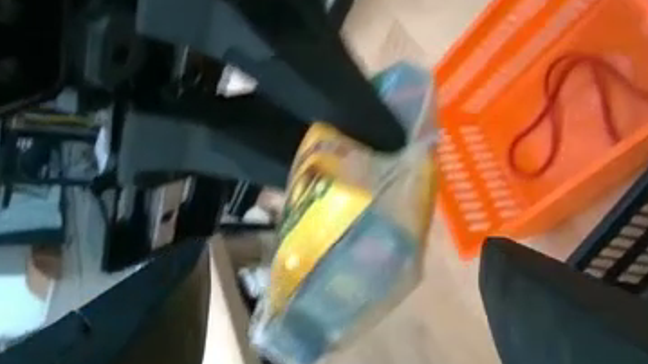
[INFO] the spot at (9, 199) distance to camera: 419 centimeters
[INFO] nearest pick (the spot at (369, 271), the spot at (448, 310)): The spot at (369, 271)
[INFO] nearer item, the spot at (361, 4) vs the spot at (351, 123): The spot at (351, 123)
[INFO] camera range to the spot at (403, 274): 10 centimeters
